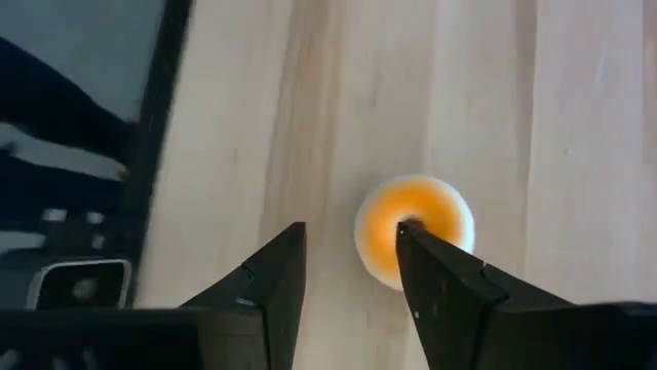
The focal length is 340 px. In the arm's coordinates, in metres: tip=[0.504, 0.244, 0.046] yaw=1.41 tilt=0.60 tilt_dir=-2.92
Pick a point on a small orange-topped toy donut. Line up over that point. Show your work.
Small orange-topped toy donut: pixel (436, 208)
Going straight down, the gripper lands at: (368, 242)
Offset right in the image ≈ 0.026 m
Offset up in the image ≈ 0.012 m
Image right, in the arm's axes = (cos(yaw), sin(yaw)) = (cos(1.41), sin(1.41)) = (0.160, 0.987)
Image up, in the arm's axes = (-sin(yaw), cos(yaw)) = (-0.987, 0.160)
Move = offset right × image right + offset up × image up = 0.026 × (0.160, 0.987) + 0.012 × (-0.987, 0.160) = (-0.008, 0.028) m
Goal = tip + move = (0.504, 0.244) + (-0.008, 0.028) = (0.496, 0.272) m
Length of the move = √((-0.008)² + 0.028²) = 0.029 m
Lined up before the move (within 0.02 m)? 0.029 ≥ 0.02, so no
